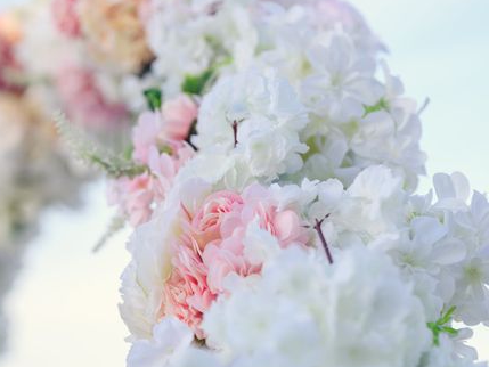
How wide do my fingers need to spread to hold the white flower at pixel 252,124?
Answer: around 3 inches
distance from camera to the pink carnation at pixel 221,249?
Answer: around 36 inches
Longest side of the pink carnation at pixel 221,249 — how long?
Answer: around 4 inches
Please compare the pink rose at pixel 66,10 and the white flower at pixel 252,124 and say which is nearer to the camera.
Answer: the white flower
